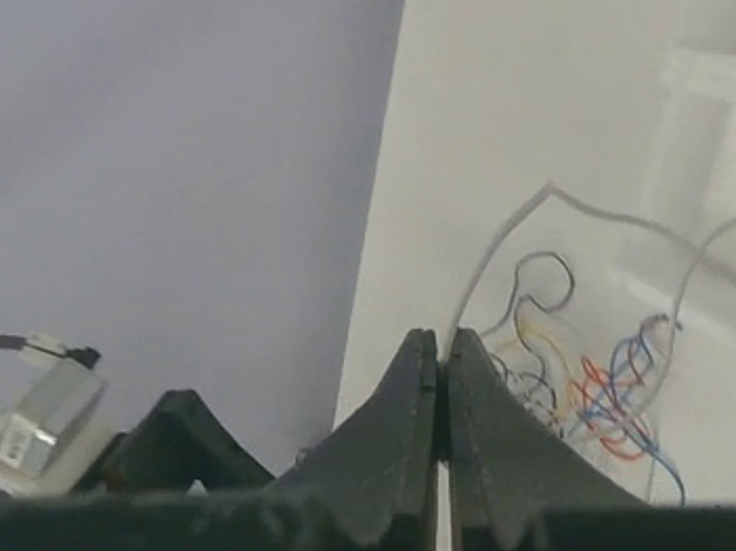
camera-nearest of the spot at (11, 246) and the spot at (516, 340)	the spot at (516, 340)
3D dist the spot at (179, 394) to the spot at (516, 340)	29 centimetres
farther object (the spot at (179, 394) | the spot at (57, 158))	the spot at (57, 158)
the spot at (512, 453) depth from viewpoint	9 centimetres
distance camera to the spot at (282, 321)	98 centimetres
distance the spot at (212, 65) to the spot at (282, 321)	30 centimetres
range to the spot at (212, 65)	86 centimetres
